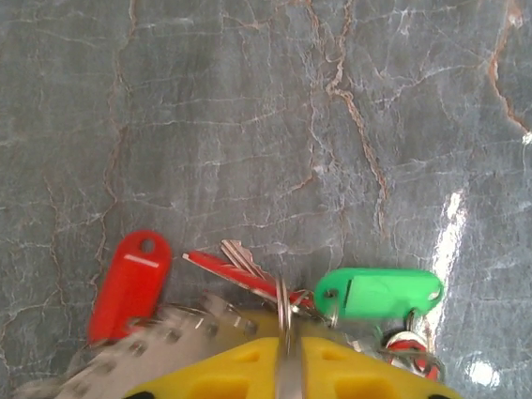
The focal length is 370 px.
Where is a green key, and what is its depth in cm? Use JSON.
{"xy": [382, 292], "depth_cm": 13.3}
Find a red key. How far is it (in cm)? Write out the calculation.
Location: (130, 284)
Opposite edges: (111, 340), (154, 231)
Span in the image = sqrt((154 - 111)^2 + (340 - 231)^2) = 117 px
Actual span: about 4.2 cm
Depth = focal length * actual span / span in the image = 370 * 4.2 / 117 = 13.3 cm
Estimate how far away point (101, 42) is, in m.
0.154
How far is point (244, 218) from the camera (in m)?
0.146
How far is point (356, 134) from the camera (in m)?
0.150
